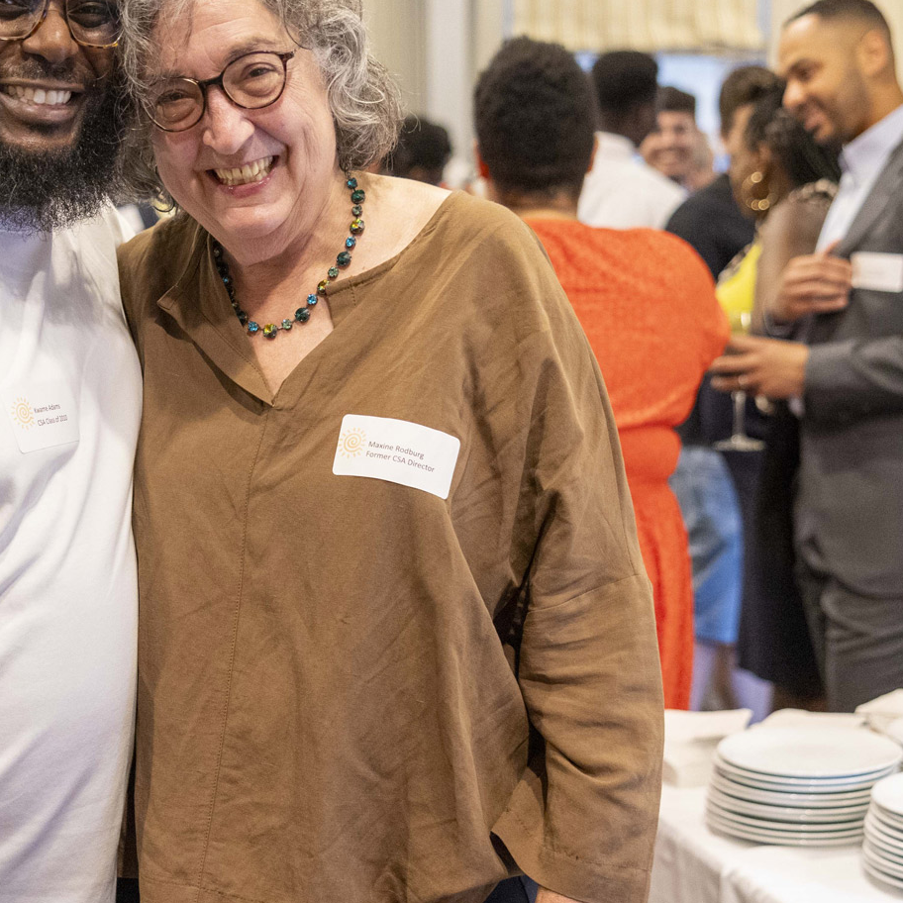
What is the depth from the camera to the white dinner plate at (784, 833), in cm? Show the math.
Edges: (707, 827), (863, 836)
True size parallel to the image plane ≈ 15.3 cm
Size in pixels = √((863 - 707)² + (836 - 827)²) = 156 px
Focal length ≈ 1720 px
Depth = focal length × true size / size in pixels = 1720 × 15.3 / 156 = 168.7 cm
